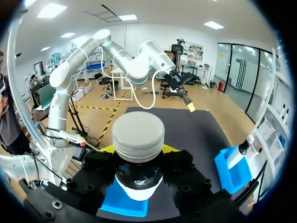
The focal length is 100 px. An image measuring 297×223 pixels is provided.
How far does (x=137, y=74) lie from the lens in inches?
16.26

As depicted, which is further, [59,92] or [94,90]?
[94,90]

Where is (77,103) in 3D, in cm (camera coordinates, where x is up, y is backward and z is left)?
(13.0, -218.7, 176.1)

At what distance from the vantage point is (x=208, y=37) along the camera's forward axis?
2.82 m

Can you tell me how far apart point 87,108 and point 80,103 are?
45.1 cm

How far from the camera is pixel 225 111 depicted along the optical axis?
2040 mm

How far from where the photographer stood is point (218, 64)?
3.29 m

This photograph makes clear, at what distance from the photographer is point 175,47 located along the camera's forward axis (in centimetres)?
197.8

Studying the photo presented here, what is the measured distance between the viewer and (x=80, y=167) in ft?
1.50

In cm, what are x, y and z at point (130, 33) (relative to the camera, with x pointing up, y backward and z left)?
(316.8, -320.3, 53.8)

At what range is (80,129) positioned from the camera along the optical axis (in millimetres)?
1419

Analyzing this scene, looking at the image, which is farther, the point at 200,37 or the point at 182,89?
the point at 200,37

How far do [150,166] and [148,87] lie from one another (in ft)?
10.38

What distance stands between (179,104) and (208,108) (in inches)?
33.97

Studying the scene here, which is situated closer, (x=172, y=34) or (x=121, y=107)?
(x=121, y=107)

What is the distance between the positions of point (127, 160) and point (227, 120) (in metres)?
2.66

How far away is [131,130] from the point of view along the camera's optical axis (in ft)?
0.26
